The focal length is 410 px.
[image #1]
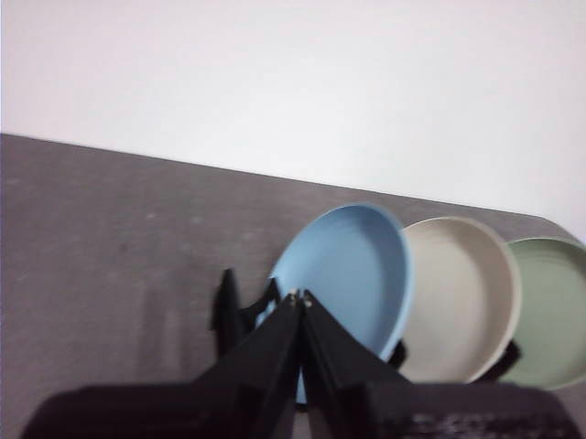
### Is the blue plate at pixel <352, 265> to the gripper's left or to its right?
right

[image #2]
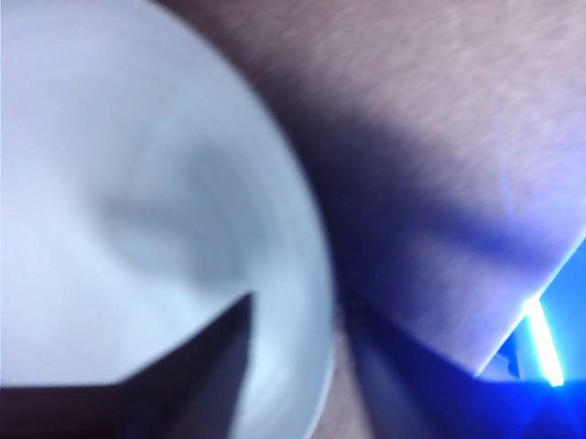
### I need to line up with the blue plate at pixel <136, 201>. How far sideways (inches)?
left 2.2 inches

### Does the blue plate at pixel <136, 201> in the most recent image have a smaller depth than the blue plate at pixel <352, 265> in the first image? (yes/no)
yes

